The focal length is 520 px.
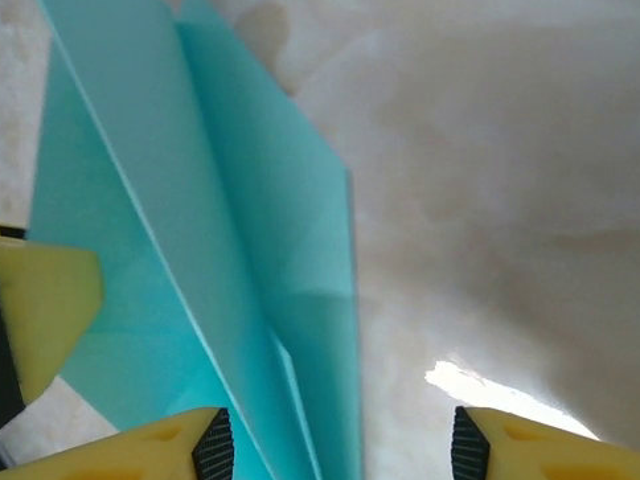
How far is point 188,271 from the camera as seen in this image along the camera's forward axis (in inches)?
5.31

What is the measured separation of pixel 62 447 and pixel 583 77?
1.096 feet

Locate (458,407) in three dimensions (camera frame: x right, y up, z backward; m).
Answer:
(0.024, -0.030, -0.091)

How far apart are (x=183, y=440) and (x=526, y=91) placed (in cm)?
8.6

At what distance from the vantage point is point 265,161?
15.4 centimetres

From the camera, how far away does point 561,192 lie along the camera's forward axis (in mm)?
96

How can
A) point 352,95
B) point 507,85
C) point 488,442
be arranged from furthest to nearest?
point 352,95 → point 507,85 → point 488,442

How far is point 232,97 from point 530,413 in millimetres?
121

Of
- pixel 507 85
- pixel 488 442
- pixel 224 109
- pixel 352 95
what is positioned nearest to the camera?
pixel 488 442

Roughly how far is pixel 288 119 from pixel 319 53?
0.02m

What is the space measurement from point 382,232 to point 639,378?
6.2 centimetres

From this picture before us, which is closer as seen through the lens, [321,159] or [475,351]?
[475,351]

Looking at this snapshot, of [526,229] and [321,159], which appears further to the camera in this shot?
[321,159]

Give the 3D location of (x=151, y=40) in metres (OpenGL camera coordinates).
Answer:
(-0.050, 0.059, -0.155)

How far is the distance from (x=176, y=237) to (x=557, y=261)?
91mm

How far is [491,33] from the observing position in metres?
0.10

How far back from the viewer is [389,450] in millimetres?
132

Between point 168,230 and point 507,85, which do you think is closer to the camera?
point 507,85

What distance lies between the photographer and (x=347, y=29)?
12.7cm

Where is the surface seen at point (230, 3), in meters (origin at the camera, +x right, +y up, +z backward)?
(-0.027, 0.072, -0.158)

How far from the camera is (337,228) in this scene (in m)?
0.14

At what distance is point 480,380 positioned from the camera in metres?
0.11

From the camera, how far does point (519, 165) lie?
3.97 inches
